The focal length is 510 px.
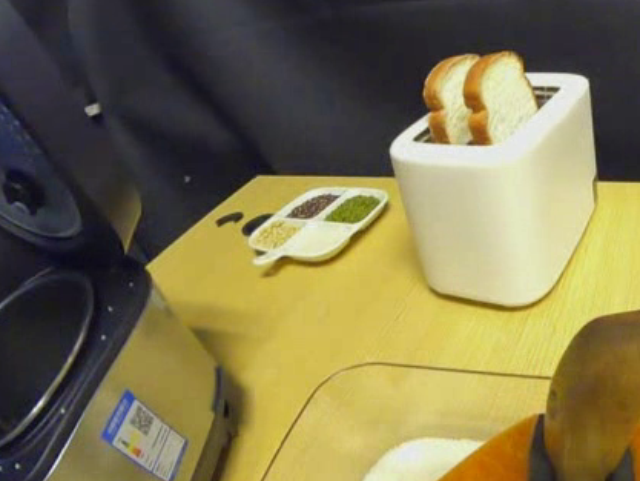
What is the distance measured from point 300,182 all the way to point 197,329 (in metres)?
0.34

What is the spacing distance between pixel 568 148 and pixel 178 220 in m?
0.82

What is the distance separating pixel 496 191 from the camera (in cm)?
33.2

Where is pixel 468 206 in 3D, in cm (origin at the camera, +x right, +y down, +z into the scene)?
(11.1, -2.8, 35.2)

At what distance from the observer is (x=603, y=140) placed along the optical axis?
571 mm

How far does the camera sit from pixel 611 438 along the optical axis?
0.296 feet

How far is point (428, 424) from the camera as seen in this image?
280mm

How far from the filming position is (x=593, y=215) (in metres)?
0.48

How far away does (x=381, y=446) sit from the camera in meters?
0.28

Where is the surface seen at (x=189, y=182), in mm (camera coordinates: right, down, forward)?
(-272, -117, 960)

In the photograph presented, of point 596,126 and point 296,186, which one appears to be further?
point 296,186

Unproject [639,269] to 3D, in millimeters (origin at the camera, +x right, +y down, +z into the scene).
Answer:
(288, 35, 380)

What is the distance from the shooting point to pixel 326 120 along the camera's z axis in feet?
2.51

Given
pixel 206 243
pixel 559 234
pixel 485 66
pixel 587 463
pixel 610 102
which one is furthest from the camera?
pixel 206 243

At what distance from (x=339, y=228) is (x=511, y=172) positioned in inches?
10.85

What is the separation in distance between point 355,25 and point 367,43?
3.7 cm

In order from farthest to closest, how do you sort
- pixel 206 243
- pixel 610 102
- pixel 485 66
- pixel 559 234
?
pixel 206 243 > pixel 610 102 > pixel 559 234 > pixel 485 66

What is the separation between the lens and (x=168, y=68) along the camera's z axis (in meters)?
0.84

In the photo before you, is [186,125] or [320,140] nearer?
[320,140]

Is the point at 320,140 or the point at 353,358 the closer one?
the point at 353,358

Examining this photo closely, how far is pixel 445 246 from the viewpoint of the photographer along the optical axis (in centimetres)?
39.5

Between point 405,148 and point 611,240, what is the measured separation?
0.25 meters

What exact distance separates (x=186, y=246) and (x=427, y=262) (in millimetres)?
394
